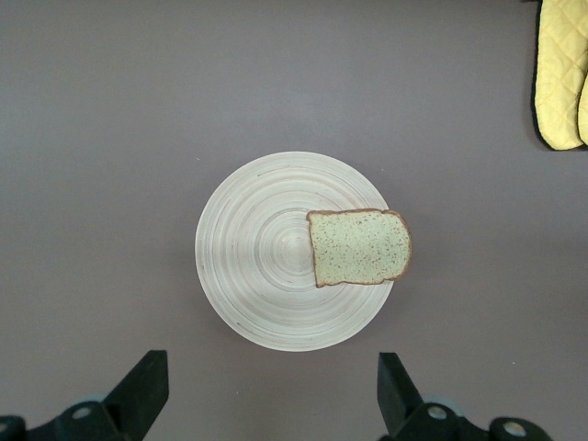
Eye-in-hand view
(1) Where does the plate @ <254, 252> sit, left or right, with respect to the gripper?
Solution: Left
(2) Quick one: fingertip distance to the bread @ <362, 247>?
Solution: About 361 millimeters
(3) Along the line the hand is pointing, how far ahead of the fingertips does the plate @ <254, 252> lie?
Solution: About 388 millimeters
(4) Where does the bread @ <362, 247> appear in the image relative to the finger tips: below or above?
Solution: Above
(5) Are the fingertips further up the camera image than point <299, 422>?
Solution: Yes
